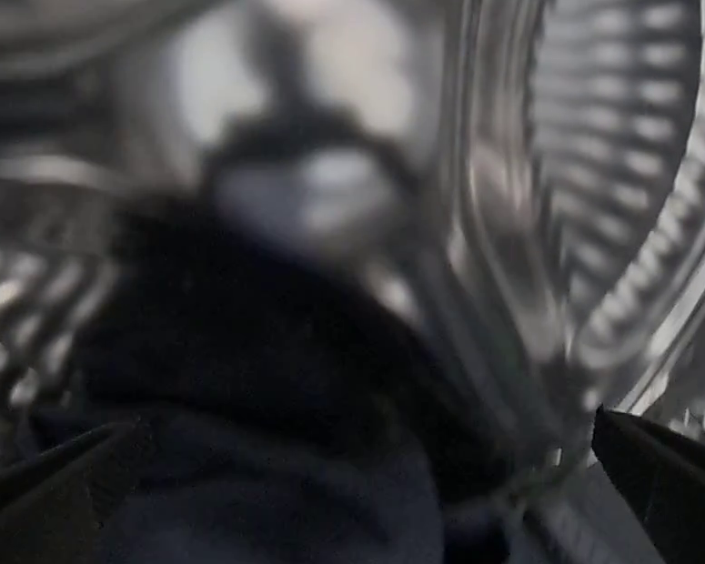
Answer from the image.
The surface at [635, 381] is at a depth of 23.7 centimeters.
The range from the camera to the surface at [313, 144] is 13.9 centimeters.
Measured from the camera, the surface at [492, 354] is 19.3 centimeters away.
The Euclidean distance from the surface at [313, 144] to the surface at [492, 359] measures 11.7 centimeters.
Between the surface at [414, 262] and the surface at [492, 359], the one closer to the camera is the surface at [414, 262].
